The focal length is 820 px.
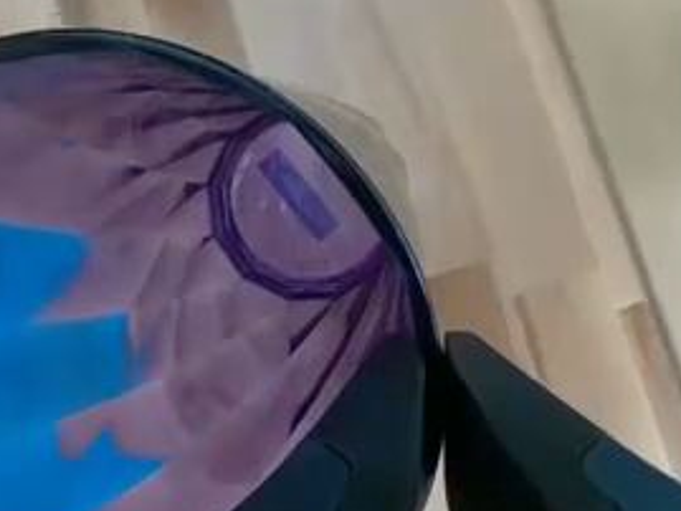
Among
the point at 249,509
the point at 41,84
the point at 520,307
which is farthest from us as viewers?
the point at 520,307

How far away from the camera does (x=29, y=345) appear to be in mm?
142

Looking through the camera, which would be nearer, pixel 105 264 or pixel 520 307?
pixel 105 264

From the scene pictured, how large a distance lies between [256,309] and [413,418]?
74 millimetres

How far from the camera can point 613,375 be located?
1.322 ft

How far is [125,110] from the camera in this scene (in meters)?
0.133

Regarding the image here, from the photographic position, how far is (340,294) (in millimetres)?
145

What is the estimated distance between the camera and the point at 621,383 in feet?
1.320

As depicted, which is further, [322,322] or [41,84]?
[322,322]

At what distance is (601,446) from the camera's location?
0.239 feet

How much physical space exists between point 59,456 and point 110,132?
5.5cm

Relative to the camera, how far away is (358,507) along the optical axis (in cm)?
6.2

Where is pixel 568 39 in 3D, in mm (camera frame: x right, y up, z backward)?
(75, 71, -264)

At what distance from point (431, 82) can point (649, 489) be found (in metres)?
0.366

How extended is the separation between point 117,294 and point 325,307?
0.037 m

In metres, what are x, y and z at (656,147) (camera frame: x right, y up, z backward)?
(0.102, 0.035, -0.260)

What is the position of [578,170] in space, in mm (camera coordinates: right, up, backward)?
(120, 43, -407)

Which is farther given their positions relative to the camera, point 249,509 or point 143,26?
point 143,26

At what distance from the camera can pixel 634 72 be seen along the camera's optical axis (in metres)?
0.261

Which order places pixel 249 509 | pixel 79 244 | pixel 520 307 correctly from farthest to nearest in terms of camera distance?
pixel 520 307, pixel 79 244, pixel 249 509

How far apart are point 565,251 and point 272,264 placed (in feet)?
0.943

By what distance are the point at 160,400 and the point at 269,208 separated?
0.127ft

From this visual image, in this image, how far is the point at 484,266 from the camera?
16.13 inches
